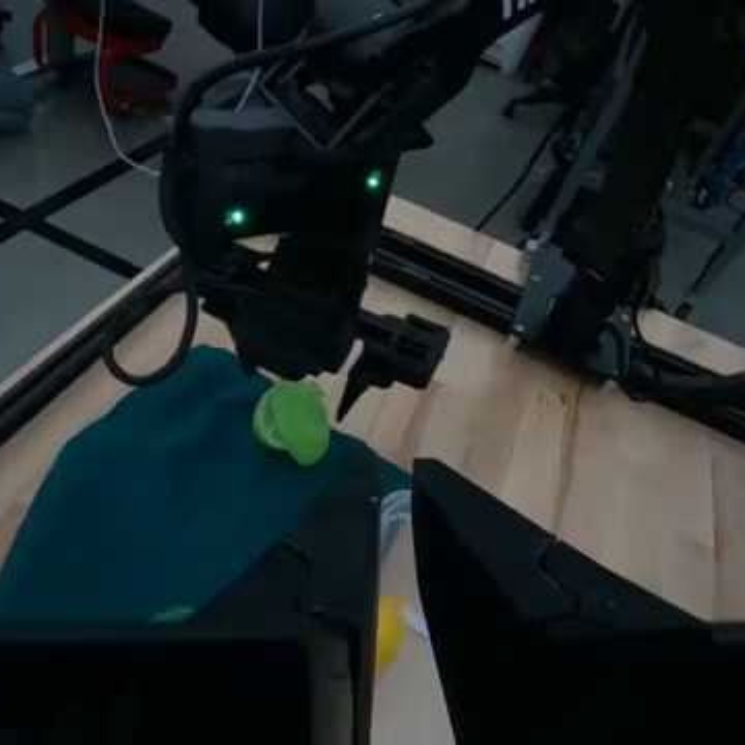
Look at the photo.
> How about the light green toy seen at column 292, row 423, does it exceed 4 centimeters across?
yes
